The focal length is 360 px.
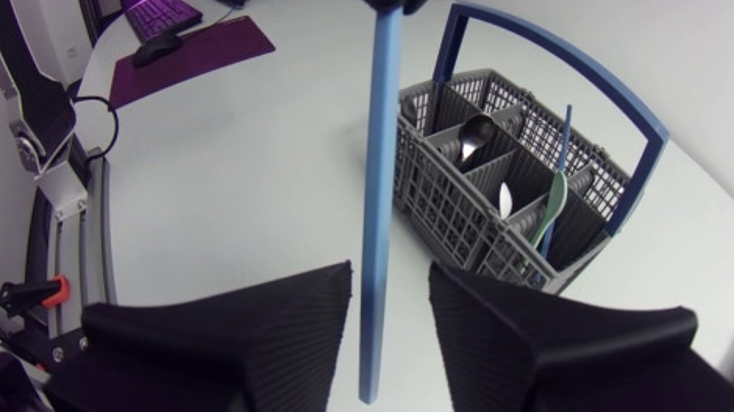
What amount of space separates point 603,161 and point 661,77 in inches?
17.22

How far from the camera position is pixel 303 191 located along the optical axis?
0.401 meters

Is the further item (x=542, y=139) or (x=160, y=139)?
(x=160, y=139)

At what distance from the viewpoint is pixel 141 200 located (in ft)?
1.264

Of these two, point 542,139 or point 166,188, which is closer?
point 542,139

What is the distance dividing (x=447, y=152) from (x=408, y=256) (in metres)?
0.110

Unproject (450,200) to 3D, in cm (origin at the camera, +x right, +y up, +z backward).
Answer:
(6.5, 0.4, -27.1)

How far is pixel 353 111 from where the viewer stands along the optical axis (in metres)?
0.499

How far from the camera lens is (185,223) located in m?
0.367

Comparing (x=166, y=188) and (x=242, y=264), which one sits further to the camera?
(x=166, y=188)

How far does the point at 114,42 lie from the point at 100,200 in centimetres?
67.8

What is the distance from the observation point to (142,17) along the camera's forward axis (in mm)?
771

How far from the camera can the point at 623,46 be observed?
51.3 centimetres

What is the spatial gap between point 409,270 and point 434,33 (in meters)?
0.564

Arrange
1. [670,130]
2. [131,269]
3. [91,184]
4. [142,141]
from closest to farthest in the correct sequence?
[131,269]
[91,184]
[142,141]
[670,130]

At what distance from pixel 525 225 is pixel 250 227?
271 mm

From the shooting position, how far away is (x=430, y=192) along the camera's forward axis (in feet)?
0.978

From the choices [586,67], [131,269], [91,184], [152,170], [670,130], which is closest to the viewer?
[586,67]

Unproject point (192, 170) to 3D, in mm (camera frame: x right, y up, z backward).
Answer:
(-226, 41, -419)

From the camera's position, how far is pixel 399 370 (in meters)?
0.277

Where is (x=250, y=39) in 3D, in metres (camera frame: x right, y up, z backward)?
(-0.250, 0.342, -0.659)

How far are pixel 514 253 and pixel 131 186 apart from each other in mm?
453

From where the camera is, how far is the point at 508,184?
309 millimetres
